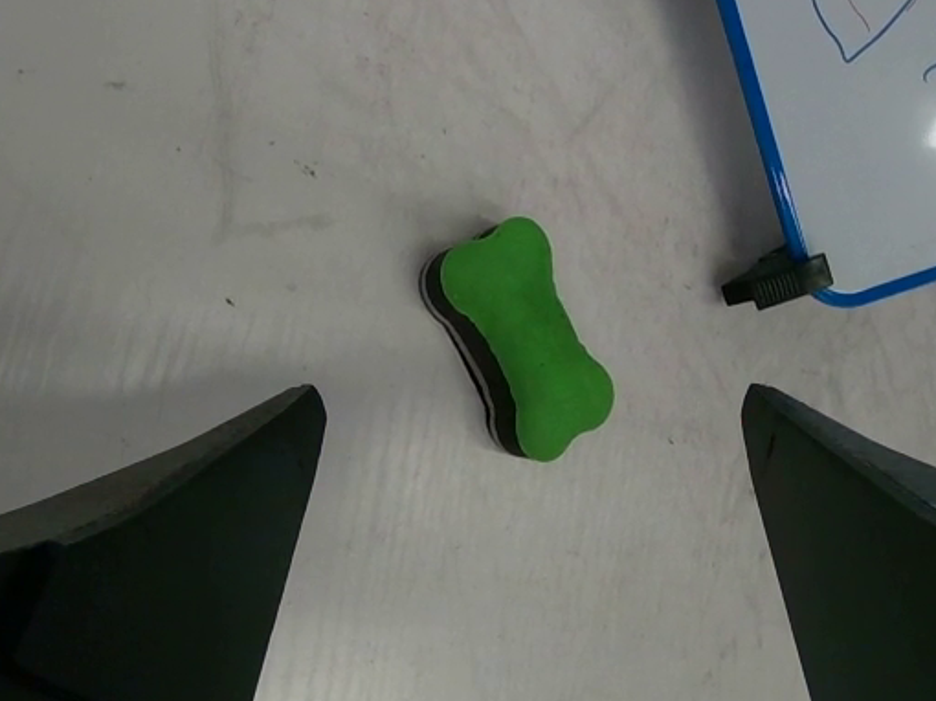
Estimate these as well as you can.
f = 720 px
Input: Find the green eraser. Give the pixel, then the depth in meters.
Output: (520, 340), 0.22 m
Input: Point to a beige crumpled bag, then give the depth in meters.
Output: Not in frame.
